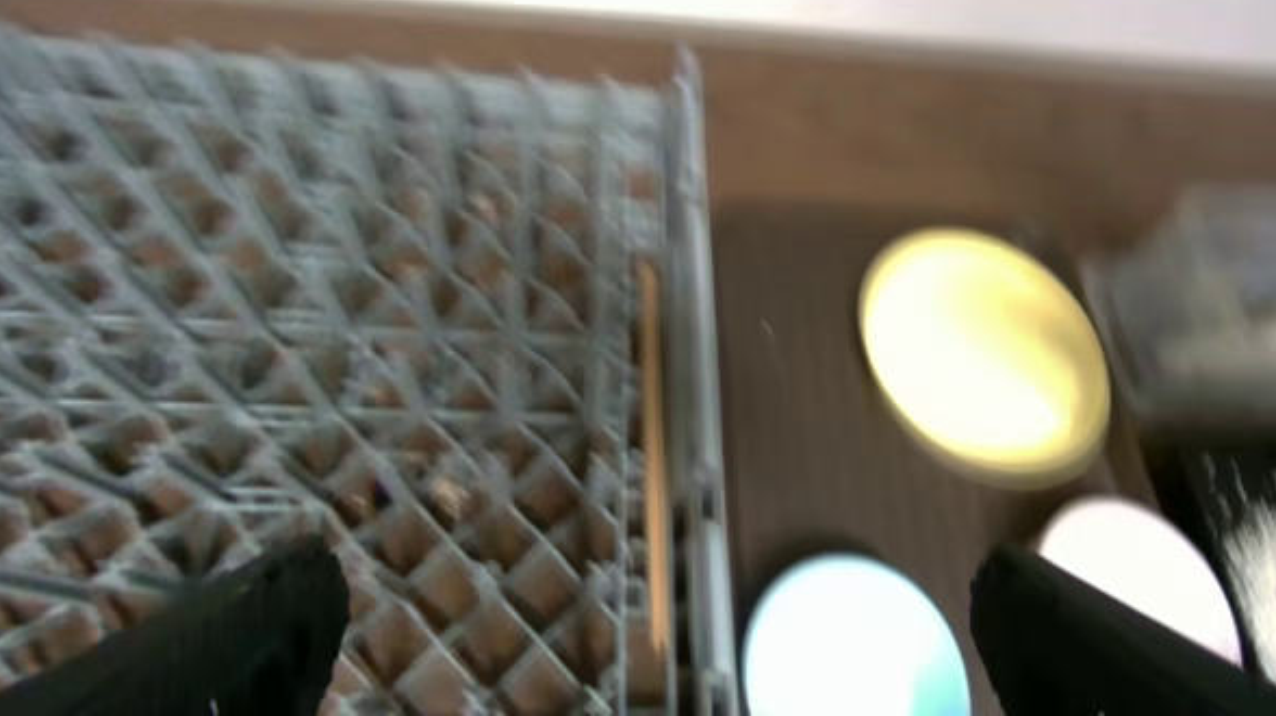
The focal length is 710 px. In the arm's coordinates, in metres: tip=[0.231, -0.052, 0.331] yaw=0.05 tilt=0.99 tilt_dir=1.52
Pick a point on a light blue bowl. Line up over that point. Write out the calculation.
Light blue bowl: at (853, 651)
Going straight down, the gripper lands at: (560, 689)
Error right in the picture ≈ 0.165 m
Error up in the picture ≈ 0.023 m
Picture right, in the arm's axes = (cos(yaw), sin(yaw)) = (cos(0.05), sin(0.05)) = (0.999, 0.050)
Picture up, in the arm's axes = (-sin(yaw), cos(yaw)) = (-0.050, 0.999)
Move = error right × picture right + error up × picture up = 0.165 × (0.999, 0.050) + 0.023 × (-0.050, 0.999) = (0.164, 0.031) m
Target = tip + move = (0.231, -0.052) + (0.164, 0.031) = (0.395, -0.021) m
Length of the move = √(0.164² + 0.031²) = 0.167 m
Lined up to begin with (within 0.02 m)? 0.167 ≥ 0.02, so no
